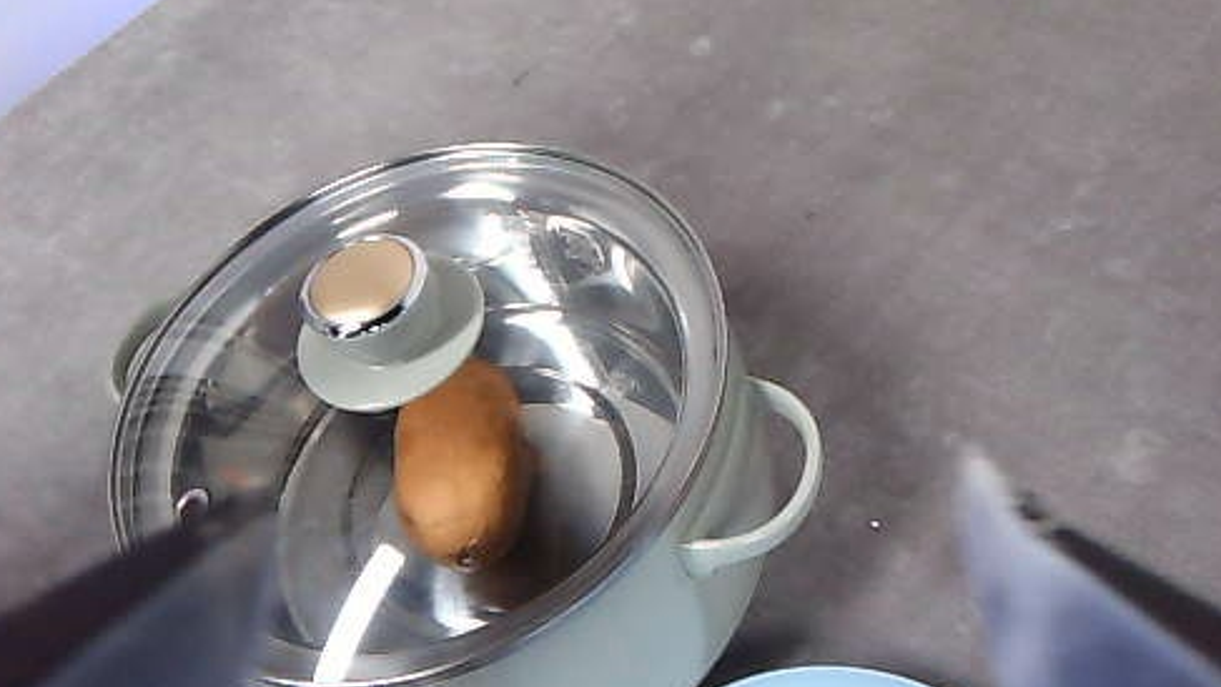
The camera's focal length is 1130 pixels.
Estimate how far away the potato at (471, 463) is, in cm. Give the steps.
True size ~ 5.3 cm
Opposite edges: (397, 463), (532, 463)
Size in pixels = 532 - 397 = 135 px
Distance = focal length * true size / size in pixels = 1130 * 5.3 / 135 = 44.4 cm
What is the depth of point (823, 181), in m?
0.620
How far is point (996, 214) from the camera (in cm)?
58.0
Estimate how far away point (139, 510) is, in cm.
41.4
